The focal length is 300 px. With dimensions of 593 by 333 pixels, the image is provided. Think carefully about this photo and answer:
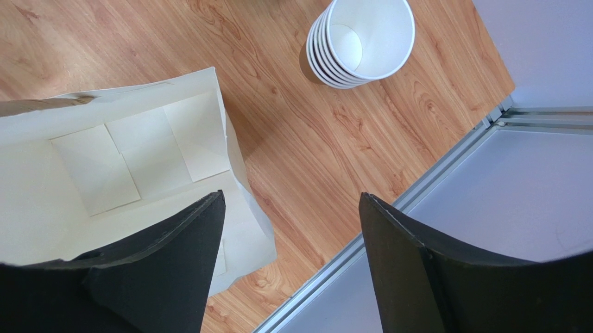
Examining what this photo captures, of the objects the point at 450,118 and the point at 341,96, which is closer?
the point at 341,96

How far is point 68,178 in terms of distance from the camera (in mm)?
376

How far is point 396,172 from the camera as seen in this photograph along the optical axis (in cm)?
48.6

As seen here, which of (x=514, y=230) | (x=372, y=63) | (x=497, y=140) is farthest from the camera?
(x=497, y=140)

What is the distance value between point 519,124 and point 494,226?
228 mm

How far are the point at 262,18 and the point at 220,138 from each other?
0.171 m

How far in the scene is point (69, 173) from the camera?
37.6cm

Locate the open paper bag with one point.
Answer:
(104, 159)

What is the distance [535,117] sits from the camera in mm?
501

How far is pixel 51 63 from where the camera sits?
35.1cm

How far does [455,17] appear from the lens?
463 mm

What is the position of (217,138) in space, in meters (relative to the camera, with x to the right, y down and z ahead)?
(-0.104, -0.037, 0.411)

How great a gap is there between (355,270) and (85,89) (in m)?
0.479

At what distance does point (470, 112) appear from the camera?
499mm

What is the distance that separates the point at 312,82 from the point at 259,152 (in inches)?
5.00

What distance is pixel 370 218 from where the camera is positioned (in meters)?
0.130

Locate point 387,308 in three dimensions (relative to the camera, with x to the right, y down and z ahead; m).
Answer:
(0.035, 0.052, 0.108)

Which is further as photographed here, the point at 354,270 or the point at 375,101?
the point at 354,270
